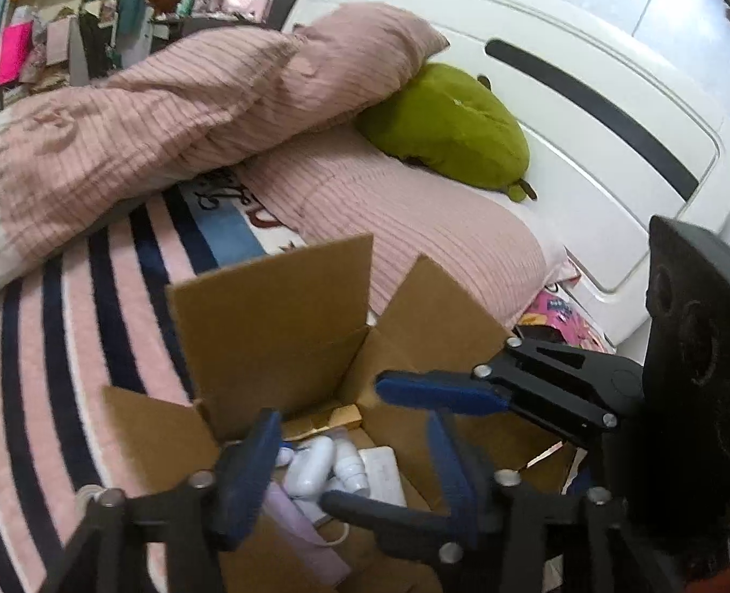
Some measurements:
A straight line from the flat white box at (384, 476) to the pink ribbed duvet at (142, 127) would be 0.444 m long.
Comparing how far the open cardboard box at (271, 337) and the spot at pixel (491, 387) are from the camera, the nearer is the spot at pixel (491, 387).
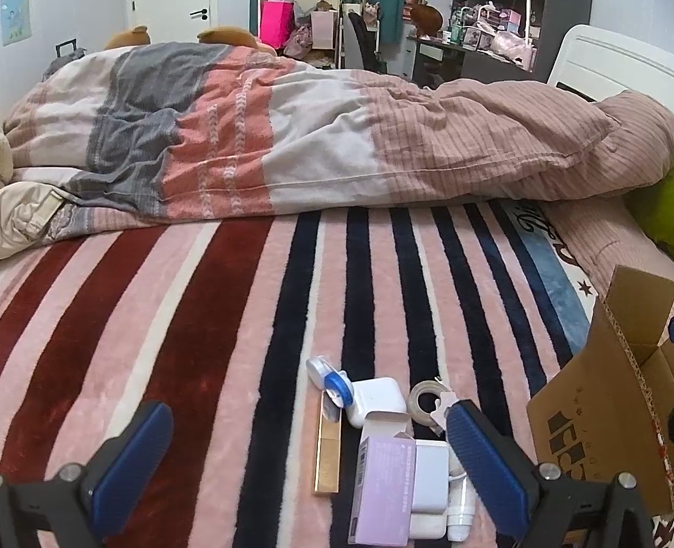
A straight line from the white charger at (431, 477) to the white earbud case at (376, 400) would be 0.080 m long.
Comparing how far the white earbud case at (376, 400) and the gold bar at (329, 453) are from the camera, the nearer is the gold bar.
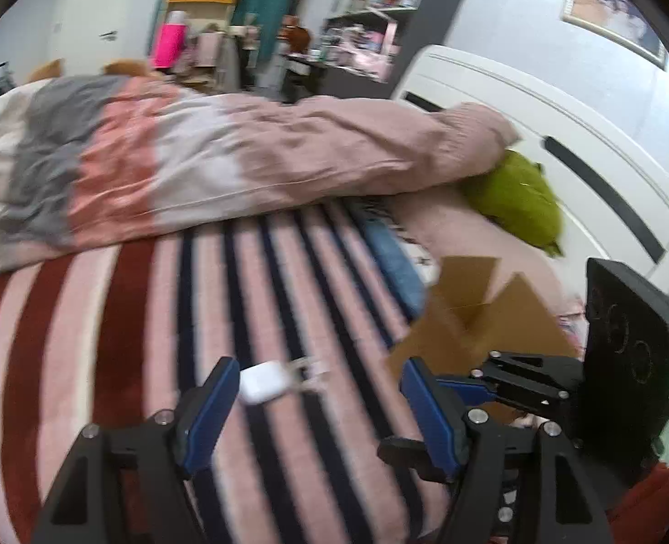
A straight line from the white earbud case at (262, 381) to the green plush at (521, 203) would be 0.705 m long.
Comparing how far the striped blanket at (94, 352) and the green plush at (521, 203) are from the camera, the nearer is the striped blanket.
